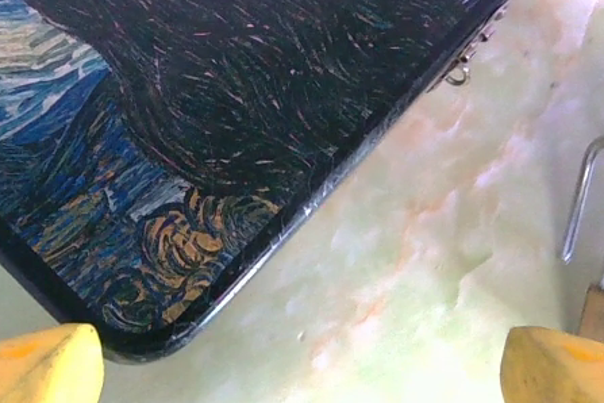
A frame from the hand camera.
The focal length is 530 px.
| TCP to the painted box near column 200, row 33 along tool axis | 1.8 in |
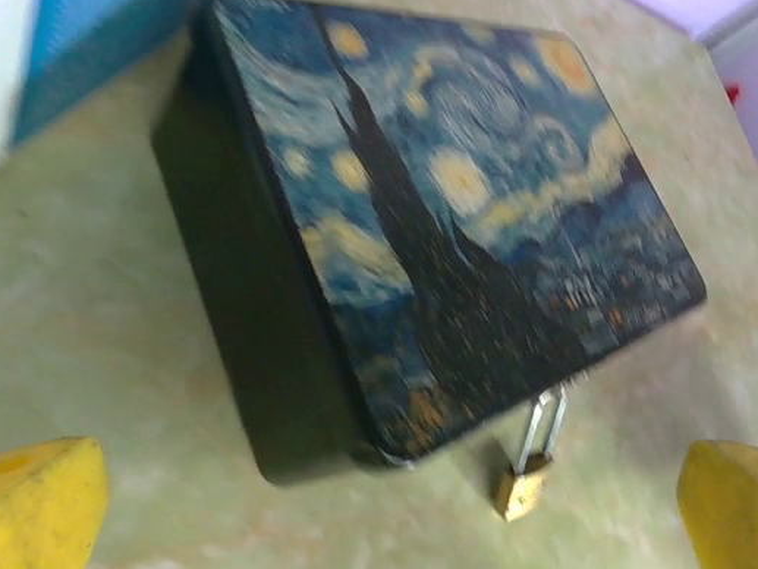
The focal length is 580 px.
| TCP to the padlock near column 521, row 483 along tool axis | 4.6 in |
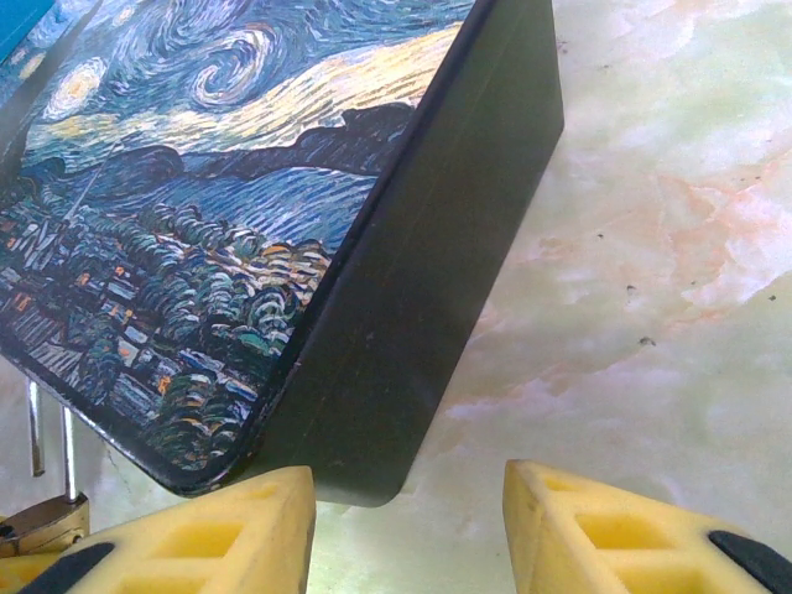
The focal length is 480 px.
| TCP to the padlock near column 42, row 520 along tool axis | 2.1 in |
